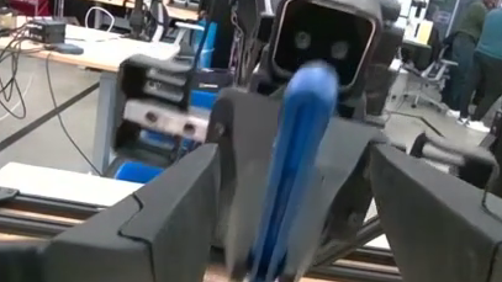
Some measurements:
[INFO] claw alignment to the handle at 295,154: 0.3 centimetres left, 1.3 centimetres up
